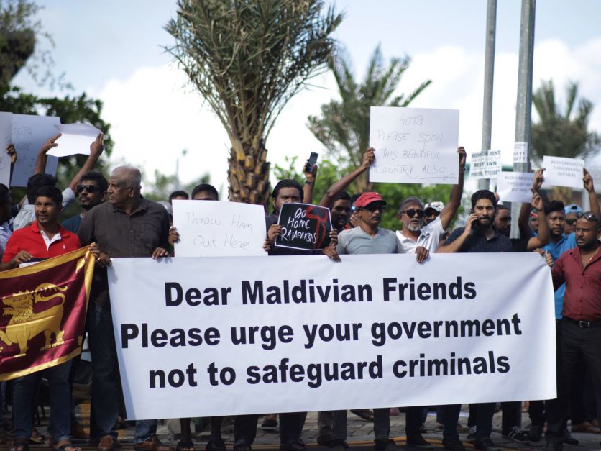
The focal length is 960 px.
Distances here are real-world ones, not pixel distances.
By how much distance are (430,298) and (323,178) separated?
64.4 feet

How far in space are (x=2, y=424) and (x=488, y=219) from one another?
14.7 ft

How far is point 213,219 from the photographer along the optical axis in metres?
7.88

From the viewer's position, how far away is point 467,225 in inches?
325

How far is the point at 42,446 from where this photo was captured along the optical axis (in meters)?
7.85

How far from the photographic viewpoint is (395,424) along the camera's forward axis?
386 inches

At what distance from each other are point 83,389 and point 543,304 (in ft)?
13.6

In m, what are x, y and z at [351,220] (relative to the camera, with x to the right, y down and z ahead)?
(0.51, -0.05, 9.54)

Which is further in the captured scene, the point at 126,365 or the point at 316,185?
the point at 316,185

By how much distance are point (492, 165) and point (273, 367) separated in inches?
191

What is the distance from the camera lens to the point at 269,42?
13678 mm

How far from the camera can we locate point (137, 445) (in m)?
7.70

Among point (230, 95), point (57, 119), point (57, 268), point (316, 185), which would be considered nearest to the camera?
point (57, 268)

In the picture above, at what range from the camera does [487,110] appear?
14469mm

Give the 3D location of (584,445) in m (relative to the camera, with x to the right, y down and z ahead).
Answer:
(2.62, 2.03, 8.73)

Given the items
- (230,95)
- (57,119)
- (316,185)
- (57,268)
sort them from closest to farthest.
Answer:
(57,268) < (57,119) < (230,95) < (316,185)

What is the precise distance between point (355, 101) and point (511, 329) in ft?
55.0

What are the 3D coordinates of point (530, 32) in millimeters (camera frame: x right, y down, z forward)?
(2942, -2470, 12190)

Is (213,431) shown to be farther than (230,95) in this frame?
No

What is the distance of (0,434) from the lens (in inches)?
307

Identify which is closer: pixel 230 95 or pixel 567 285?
pixel 567 285

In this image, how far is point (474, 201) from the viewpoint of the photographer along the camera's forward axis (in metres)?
8.46

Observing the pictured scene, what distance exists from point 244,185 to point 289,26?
2372mm
